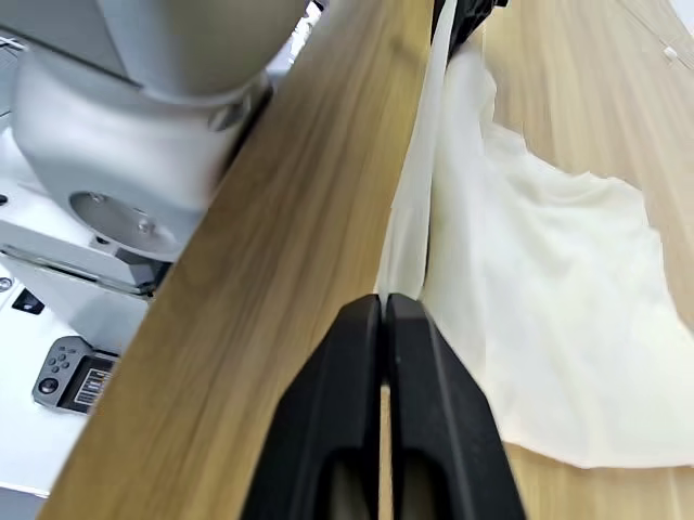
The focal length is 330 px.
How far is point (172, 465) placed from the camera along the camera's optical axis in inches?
4.28

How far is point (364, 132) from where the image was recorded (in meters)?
0.214

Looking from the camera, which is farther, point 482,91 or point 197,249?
point 482,91

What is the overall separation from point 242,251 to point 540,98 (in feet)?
1.181

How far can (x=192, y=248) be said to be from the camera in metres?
0.139

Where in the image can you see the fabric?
[542,324]

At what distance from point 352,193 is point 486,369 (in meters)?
0.121

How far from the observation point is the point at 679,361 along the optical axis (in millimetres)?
238

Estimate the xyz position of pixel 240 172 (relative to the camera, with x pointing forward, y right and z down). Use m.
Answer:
(0.163, -0.057, -0.052)

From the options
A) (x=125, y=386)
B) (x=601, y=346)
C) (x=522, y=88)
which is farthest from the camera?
(x=522, y=88)

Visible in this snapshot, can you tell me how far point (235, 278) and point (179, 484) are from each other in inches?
2.98

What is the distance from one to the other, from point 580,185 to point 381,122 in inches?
7.27

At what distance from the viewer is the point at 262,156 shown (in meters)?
0.173

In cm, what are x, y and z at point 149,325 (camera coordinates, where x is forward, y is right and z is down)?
(12.2, -7.6, 1.8)

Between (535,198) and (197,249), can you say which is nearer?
(197,249)

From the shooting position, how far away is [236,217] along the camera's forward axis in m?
0.153

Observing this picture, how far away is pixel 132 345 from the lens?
0.384ft

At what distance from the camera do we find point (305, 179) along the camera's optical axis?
179mm
